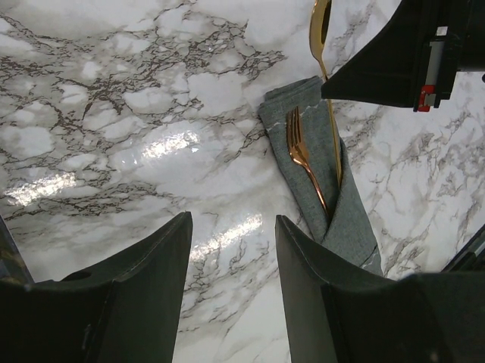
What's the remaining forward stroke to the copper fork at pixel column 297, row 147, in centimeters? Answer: 14.6cm
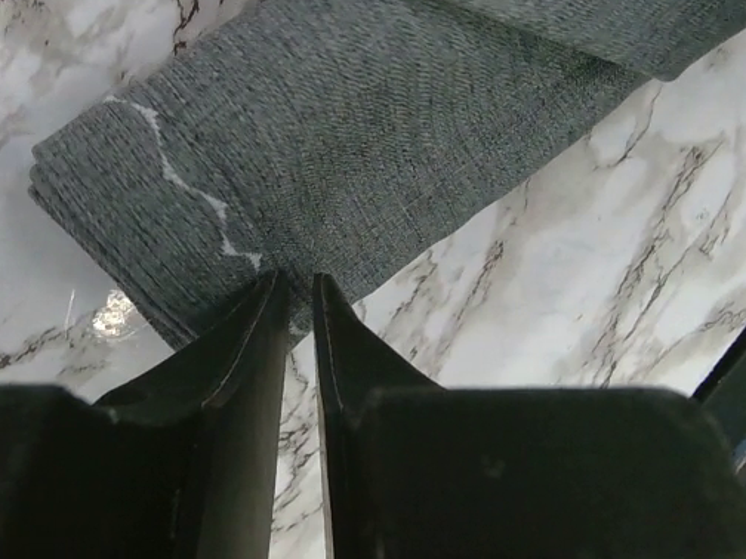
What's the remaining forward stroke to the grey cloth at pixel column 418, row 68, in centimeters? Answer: 3.5cm
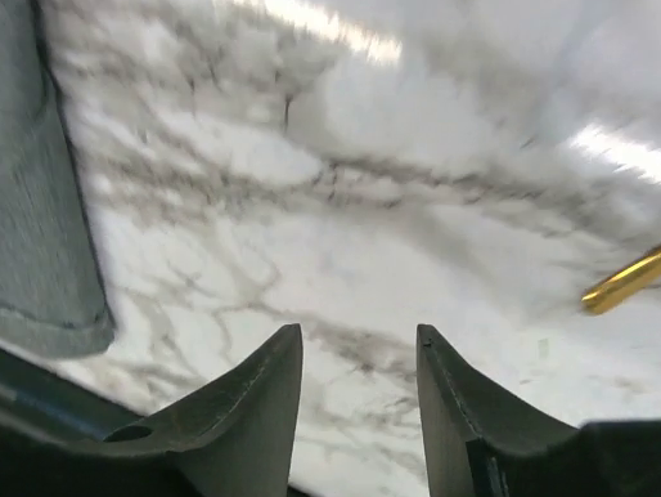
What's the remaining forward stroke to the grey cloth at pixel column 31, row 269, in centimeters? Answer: 10.0cm
